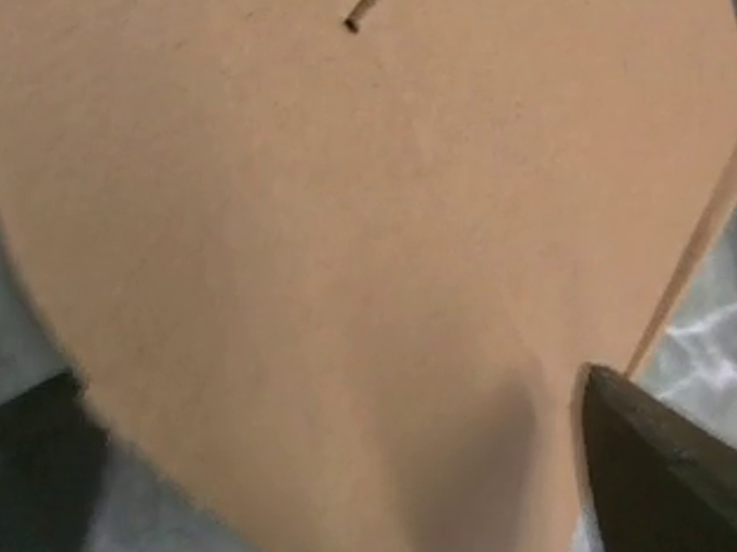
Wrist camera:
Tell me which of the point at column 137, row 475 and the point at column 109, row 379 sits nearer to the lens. point at column 109, row 379
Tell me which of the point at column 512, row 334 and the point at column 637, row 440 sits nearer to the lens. point at column 637, row 440
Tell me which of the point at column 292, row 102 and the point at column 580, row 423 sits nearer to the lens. point at column 292, row 102
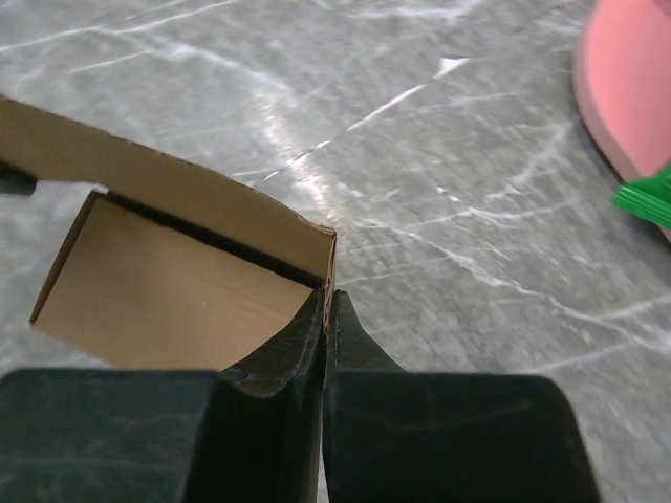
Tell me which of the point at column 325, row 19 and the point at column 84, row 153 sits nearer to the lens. point at column 84, row 153
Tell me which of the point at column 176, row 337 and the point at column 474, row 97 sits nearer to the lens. point at column 176, row 337
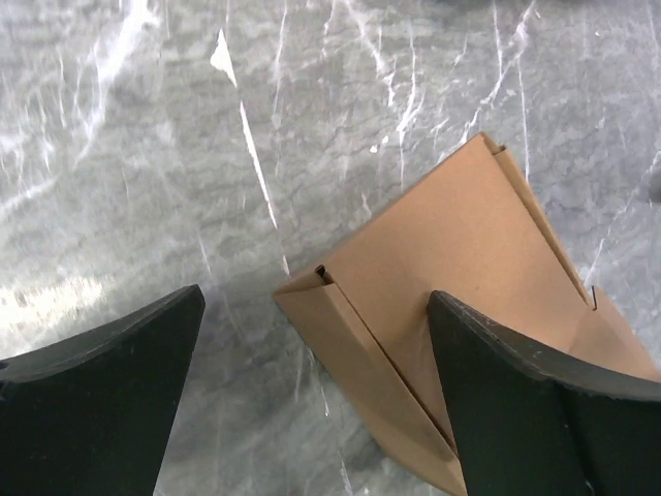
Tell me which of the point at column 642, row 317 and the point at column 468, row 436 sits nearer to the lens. point at column 468, row 436
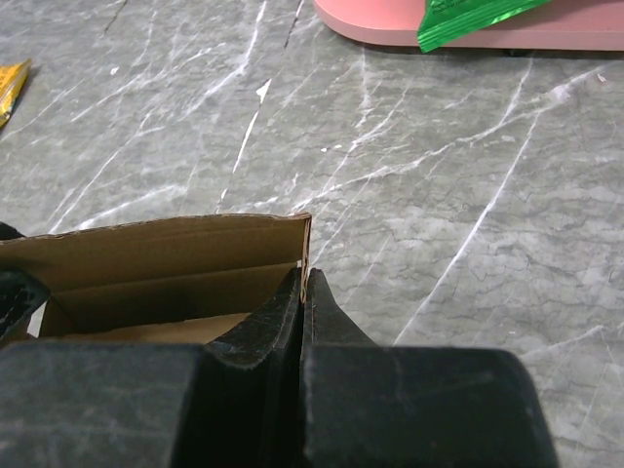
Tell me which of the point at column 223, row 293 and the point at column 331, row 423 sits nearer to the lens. point at column 331, row 423
